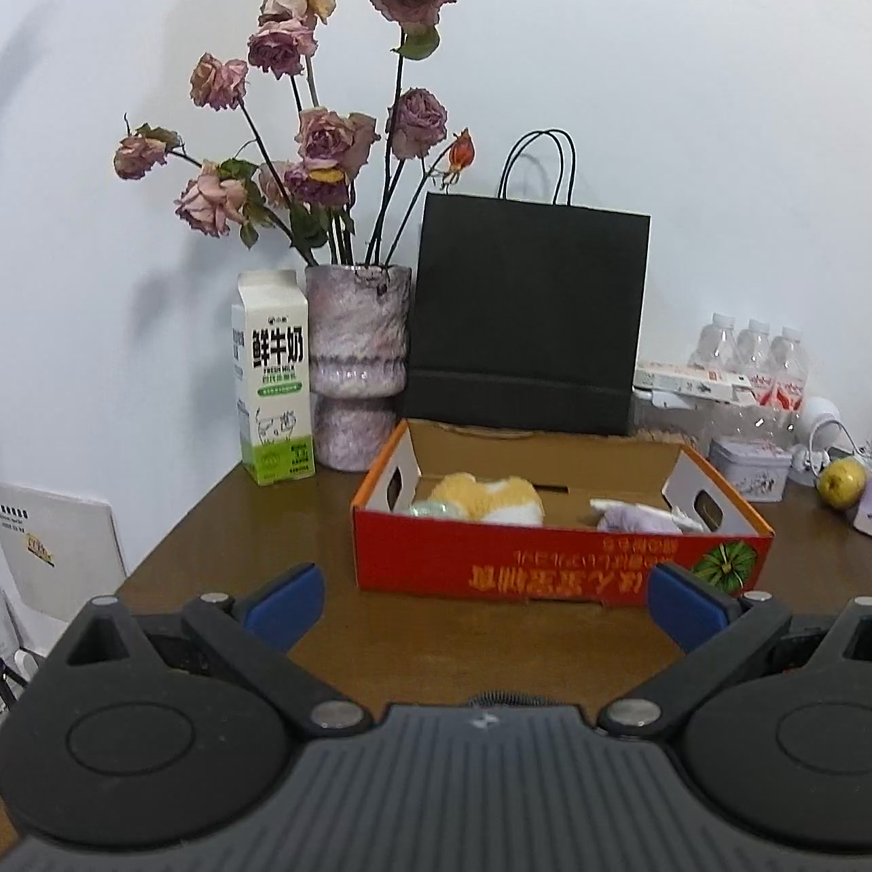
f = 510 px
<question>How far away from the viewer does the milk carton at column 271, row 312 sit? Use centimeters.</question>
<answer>48.3 cm</answer>
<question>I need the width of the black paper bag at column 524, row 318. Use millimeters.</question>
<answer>249 mm</answer>
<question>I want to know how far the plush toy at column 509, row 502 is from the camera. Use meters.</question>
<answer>0.421 m</answer>
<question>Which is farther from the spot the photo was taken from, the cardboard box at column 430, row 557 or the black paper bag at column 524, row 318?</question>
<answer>the black paper bag</answer>
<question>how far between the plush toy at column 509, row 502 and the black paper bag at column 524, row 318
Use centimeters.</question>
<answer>22.3 cm</answer>
